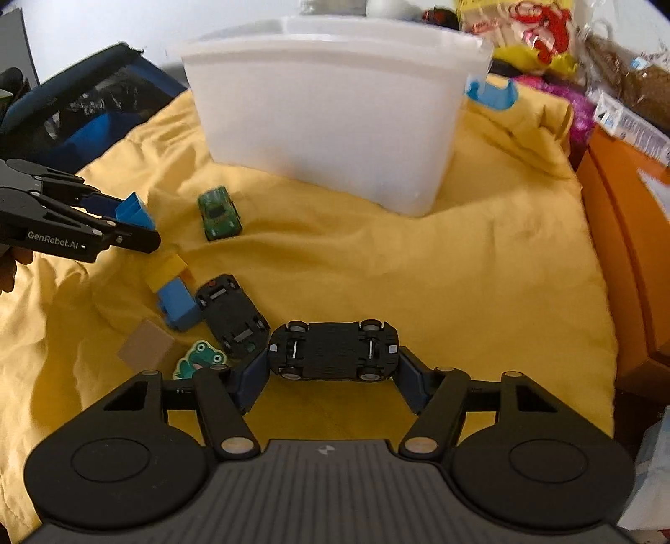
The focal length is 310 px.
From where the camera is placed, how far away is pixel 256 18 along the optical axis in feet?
1.993

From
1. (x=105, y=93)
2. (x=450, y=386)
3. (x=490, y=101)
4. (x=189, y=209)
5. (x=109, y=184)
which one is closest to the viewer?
(x=450, y=386)

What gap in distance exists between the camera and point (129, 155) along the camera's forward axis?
12.48 inches

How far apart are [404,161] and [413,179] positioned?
0.016m

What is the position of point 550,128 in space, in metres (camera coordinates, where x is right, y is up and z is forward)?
(0.247, 0.173, 0.258)

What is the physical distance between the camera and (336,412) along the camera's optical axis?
154 millimetres

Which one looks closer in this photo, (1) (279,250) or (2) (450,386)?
(2) (450,386)

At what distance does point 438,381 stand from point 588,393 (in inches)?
5.67

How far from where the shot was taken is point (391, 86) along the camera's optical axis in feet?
0.548

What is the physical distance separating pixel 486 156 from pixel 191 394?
35.9cm

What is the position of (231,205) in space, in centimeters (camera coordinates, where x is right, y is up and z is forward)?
(-8.3, 6.3, 24.5)

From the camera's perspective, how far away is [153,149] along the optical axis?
0.325 m

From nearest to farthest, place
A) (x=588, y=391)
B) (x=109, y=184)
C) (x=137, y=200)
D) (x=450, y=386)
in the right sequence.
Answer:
(x=450, y=386) → (x=588, y=391) → (x=137, y=200) → (x=109, y=184)

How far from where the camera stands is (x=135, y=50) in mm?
493

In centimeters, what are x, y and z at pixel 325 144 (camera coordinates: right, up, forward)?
(-0.6, 10.8, 23.1)

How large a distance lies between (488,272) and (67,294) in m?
0.340

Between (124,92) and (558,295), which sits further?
(124,92)

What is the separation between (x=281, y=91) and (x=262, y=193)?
94 mm

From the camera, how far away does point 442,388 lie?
81 mm

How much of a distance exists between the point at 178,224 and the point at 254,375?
0.194 m

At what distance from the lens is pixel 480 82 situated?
0.161 metres

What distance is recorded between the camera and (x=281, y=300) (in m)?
0.198

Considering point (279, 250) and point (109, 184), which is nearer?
point (279, 250)
